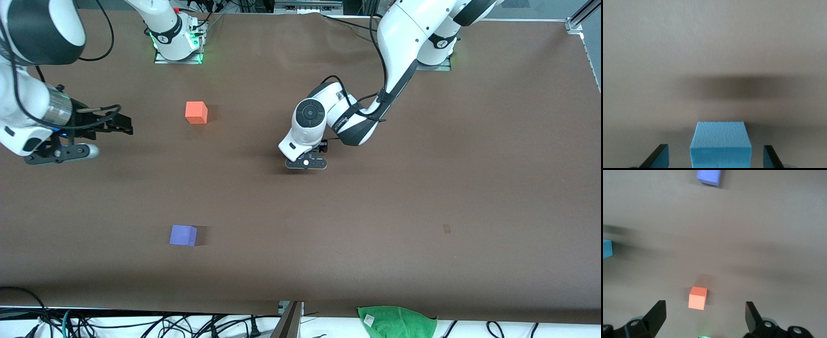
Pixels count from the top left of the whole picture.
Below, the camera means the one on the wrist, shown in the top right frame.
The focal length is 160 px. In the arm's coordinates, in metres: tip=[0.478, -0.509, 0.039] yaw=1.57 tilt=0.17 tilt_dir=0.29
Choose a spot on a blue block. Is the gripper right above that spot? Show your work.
Blue block: pixel (720, 156)
Spot straight below the gripper: (716, 148)
Error right in the image ≈ 0.003 m
Error up in the image ≈ 0.001 m
Image right, in the arm's axes = (cos(yaw), sin(yaw)) = (cos(1.57), sin(1.57)) = (0.001, 1.000)
Image up, in the arm's axes = (-sin(yaw), cos(yaw)) = (-1.000, 0.001)
Move = error right · image right + error up · image up = 0.003 · (0.001, 1.000) + 0.001 · (-1.000, 0.001) = (-0.001, 0.003) m
Target = tip + move = (0.478, -0.509) + (-0.001, 0.003) = (0.477, -0.506) m
Length of the move = √((-0.001)² + 0.003²) = 0.003 m
Lined up (within 0.02 m)? 0.003 < 0.02, so yes
